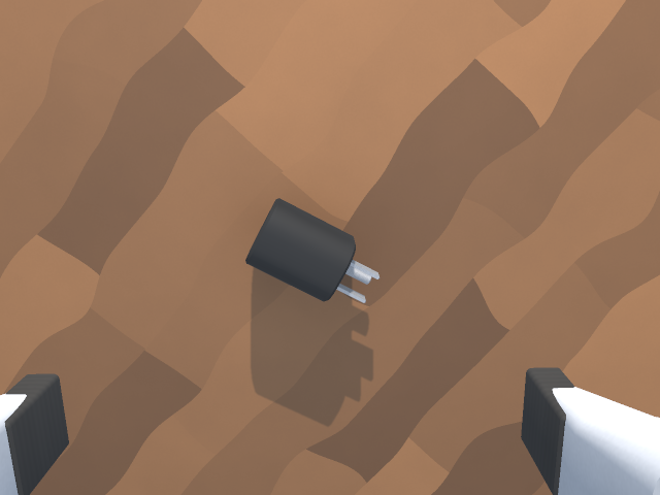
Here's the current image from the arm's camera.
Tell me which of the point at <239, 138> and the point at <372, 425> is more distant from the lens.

point at <372, 425>

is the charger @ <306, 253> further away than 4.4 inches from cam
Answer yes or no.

Yes.

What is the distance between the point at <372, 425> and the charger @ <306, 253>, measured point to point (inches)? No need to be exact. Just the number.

5

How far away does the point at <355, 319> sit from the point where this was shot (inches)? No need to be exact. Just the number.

11

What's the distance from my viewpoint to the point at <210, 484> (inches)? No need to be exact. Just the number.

12

